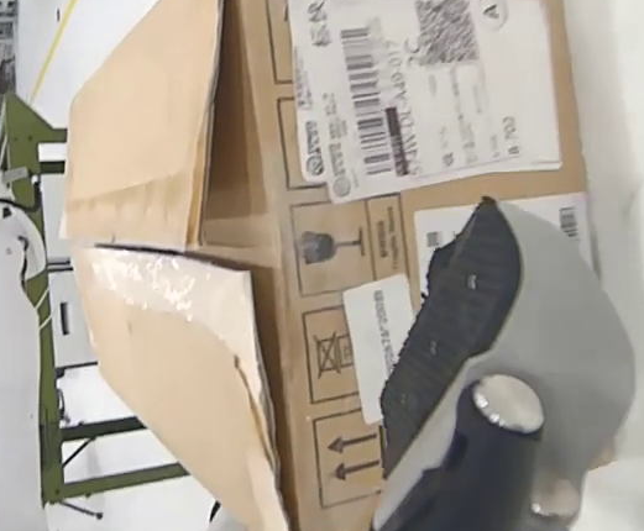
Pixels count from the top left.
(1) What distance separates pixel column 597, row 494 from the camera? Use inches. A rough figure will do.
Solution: Somewhere near 13 inches.
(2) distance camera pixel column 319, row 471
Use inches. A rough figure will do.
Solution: Around 9 inches.
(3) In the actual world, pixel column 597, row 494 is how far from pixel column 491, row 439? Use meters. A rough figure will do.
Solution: It comes to 0.27 meters.
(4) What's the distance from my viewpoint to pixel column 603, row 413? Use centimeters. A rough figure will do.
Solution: The camera is 9 centimeters from pixel column 603, row 413.
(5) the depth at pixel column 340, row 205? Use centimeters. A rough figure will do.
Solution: Depth: 22 centimeters.
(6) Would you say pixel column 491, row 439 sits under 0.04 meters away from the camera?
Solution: No
